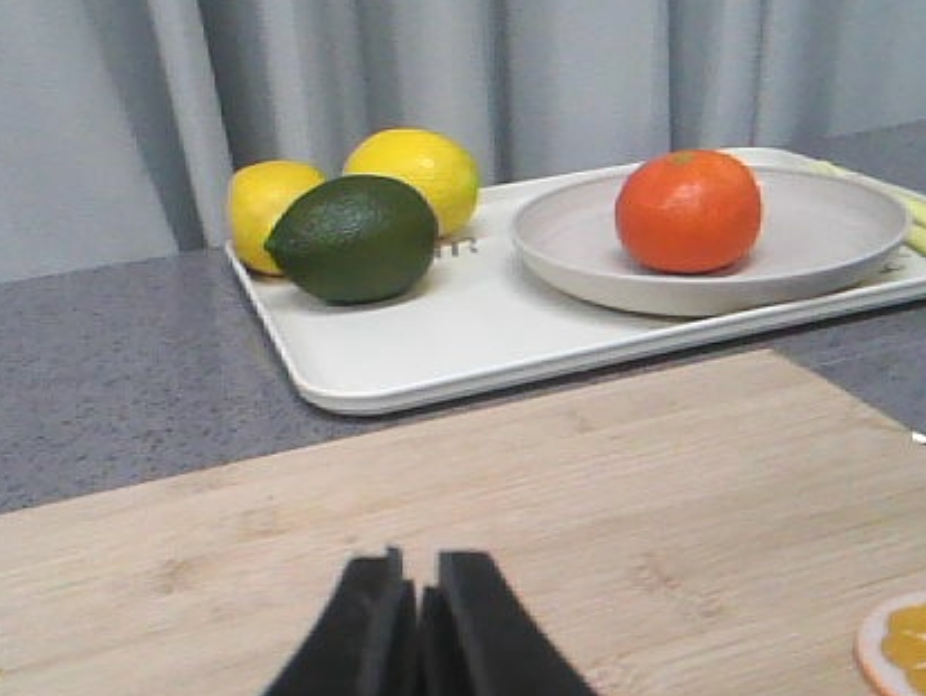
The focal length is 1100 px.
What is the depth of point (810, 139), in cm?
82.2
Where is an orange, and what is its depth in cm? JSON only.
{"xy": [685, 211], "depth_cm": 52.6}
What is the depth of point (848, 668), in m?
0.273
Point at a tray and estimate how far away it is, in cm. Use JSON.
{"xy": [441, 343], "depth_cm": 50.9}
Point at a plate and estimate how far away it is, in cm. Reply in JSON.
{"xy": [821, 240], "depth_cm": 59.1}
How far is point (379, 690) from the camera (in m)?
0.085
